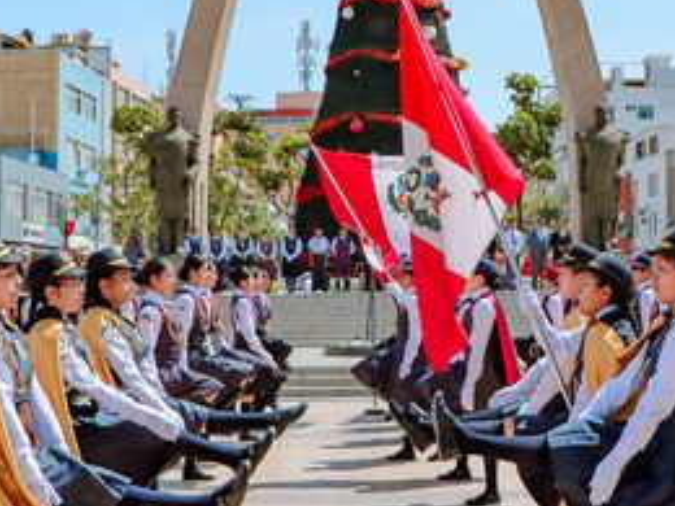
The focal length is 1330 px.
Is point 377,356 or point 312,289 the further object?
point 312,289

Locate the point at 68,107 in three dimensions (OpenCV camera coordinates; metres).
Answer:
(-13.75, -7.46, 68.17)

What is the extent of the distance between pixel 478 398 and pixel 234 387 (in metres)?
2.37

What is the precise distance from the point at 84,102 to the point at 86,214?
26.0ft

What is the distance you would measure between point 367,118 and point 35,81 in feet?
131

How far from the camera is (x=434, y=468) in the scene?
11798 millimetres

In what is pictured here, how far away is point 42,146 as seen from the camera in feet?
219

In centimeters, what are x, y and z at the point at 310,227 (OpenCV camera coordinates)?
(-64, -62, 3140)

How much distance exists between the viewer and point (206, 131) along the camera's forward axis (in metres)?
29.1

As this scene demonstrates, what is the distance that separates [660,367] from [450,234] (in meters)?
3.64

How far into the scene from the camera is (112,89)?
7585cm

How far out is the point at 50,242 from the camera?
6663cm

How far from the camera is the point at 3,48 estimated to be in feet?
232

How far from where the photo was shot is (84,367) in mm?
6388

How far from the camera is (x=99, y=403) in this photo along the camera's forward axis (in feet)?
22.2

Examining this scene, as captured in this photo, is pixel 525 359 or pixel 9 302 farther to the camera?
pixel 525 359

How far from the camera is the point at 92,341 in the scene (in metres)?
7.62

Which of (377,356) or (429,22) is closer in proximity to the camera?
(377,356)

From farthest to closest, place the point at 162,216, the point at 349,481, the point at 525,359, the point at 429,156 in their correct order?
the point at 162,216 → the point at 525,359 → the point at 349,481 → the point at 429,156

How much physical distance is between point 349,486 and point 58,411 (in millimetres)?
4740

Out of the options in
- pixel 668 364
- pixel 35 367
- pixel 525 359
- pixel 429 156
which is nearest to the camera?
pixel 668 364

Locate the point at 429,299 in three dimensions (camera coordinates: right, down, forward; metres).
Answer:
(0.61, 0.30, 8.75)

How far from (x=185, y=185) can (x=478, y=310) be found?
1695 centimetres
